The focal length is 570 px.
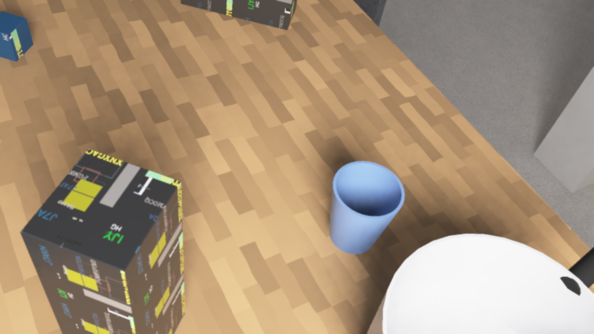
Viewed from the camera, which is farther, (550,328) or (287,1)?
(287,1)

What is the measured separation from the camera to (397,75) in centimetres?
82.1

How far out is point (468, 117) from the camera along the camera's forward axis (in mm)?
2001

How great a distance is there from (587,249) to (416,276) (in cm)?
25.8

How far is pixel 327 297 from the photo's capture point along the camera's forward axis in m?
0.577

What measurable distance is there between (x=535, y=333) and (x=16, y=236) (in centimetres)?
52.1

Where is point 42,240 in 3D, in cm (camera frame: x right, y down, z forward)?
(-15.5, 4.4, 34.7)

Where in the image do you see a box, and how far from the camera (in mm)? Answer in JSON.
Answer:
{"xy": [111, 249], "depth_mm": 348}

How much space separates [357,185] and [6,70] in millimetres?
467

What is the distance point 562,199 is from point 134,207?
1.725 meters

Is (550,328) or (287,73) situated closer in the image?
(550,328)

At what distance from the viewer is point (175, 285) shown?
470mm

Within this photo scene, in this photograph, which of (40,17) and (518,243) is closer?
(518,243)

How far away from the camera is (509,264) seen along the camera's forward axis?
0.528 meters

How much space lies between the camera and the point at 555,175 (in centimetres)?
186.7

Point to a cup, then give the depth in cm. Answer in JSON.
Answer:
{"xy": [364, 198], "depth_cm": 62.2}

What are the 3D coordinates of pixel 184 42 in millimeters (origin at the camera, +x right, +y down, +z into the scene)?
(-158, -176, 804)

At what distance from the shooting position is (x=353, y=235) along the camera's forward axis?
58.0 cm

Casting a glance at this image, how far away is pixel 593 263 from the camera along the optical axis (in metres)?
0.501
